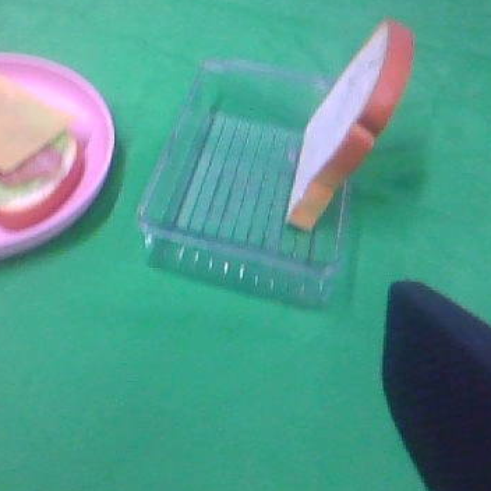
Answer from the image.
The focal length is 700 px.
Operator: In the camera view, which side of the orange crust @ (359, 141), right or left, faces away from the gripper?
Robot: right
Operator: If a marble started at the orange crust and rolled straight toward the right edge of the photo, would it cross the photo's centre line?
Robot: no
